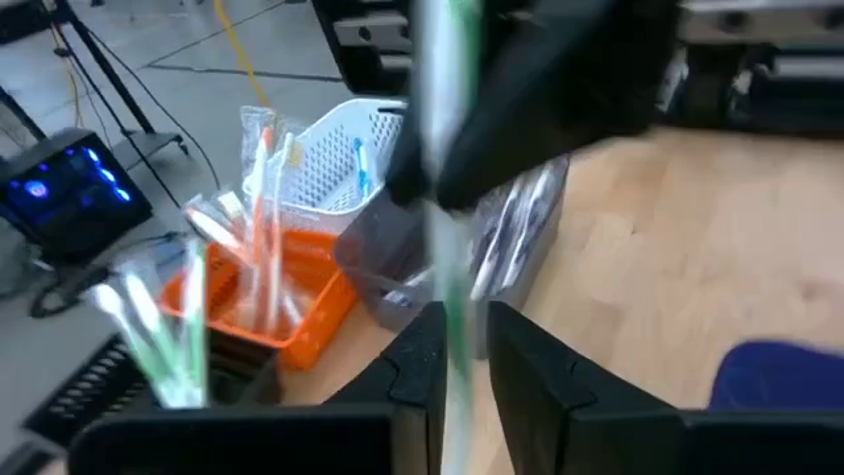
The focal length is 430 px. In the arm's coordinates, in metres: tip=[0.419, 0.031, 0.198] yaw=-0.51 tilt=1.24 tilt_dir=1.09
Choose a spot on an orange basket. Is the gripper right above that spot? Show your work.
Orange basket: at (311, 269)
Spot straight below the gripper: (464, 316)
Offset right in the picture ≈ -0.139 m
Offset up in the picture ≈ 0.226 m
Picture right, in the arm's axes = (cos(yaw), sin(yaw)) = (cos(-0.51), sin(-0.51)) = (0.873, -0.488)
Picture up, in the arm's axes = (-sin(yaw), cos(yaw)) = (0.488, 0.873)
Move = offset right × picture right + offset up × picture up = -0.139 × (0.873, -0.488) + 0.226 × (0.488, 0.873) = (-0.011, 0.265) m
Target = tip + move = (0.419, 0.031) + (-0.011, 0.265) = (0.408, 0.296) m
Length of the move = √((-0.011)² + 0.265²) = 0.265 m
Lined up (within 0.02 m)? 0.265 ≥ 0.02, so no
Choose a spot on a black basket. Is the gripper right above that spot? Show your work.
Black basket: at (107, 389)
Spot straight below the gripper: (464, 316)
Offset right in the picture ≈ -0.285 m
Offset up in the picture ≈ 0.113 m (as if seen from straight overhead; perspective puts the point's pixel below the landing spot)
Picture right, in the arm's axes = (cos(yaw), sin(yaw)) = (cos(-0.51), sin(-0.51)) = (0.873, -0.488)
Picture up, in the arm's axes = (-sin(yaw), cos(yaw)) = (0.488, 0.873)
Move = offset right × picture right + offset up × picture up = -0.285 × (0.873, -0.488) + 0.113 × (0.488, 0.873) = (-0.194, 0.238) m
Target = tip + move = (0.419, 0.031) + (-0.194, 0.238) = (0.225, 0.269) m
Length of the move = √((-0.194)² + 0.238²) = 0.307 m
Lined up (within 0.02 m)? 0.307 ≥ 0.02, so no
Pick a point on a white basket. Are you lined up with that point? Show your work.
White basket: at (318, 198)
Spot straight below the gripper: (464, 316)
Offset right in the picture ≈ -0.156 m
Offset up in the picture ≈ 0.348 m
Picture right, in the arm's axes = (cos(yaw), sin(yaw)) = (cos(-0.51), sin(-0.51)) = (0.873, -0.488)
Picture up, in the arm's axes = (-sin(yaw), cos(yaw)) = (0.488, 0.873)
Move = offset right × picture right + offset up × picture up = -0.156 × (0.873, -0.488) + 0.348 × (0.488, 0.873) = (0.034, 0.380) m
Target = tip + move = (0.419, 0.031) + (0.034, 0.380) = (0.453, 0.411) m
Length of the move = √(0.034² + 0.380²) = 0.382 m
Lined up (within 0.02 m)? 0.382 ≥ 0.02, so no
